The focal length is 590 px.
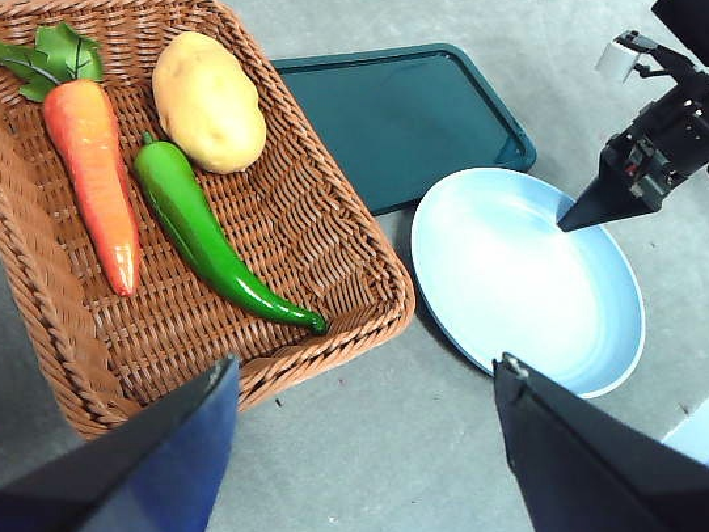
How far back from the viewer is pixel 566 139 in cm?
59.4

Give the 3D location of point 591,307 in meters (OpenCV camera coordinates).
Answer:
(0.194, 0.034, 0.485)

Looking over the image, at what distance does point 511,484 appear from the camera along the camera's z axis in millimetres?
383

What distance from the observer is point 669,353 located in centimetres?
48.8

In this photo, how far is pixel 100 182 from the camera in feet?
1.149

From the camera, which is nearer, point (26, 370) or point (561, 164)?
point (26, 370)

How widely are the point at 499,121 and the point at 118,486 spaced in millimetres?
544

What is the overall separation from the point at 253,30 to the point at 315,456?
36.6 centimetres

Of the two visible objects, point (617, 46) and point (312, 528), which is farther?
point (617, 46)

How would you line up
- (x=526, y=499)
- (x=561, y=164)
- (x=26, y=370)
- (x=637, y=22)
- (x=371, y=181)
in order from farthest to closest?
(x=637, y=22) > (x=561, y=164) > (x=371, y=181) > (x=26, y=370) > (x=526, y=499)

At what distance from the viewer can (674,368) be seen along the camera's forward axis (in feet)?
1.578

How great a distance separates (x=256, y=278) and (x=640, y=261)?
14.32 inches

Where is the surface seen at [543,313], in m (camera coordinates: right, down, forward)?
(0.148, 0.037, 0.464)

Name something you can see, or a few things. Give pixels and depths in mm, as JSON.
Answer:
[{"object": "dark tray", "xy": [399, 110], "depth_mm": 526}, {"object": "wicker basket", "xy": [320, 241], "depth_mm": 385}]

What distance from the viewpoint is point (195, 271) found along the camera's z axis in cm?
36.5

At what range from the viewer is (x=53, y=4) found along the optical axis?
380 millimetres

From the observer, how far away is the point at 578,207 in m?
0.484

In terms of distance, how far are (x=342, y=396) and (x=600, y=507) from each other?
0.297 metres
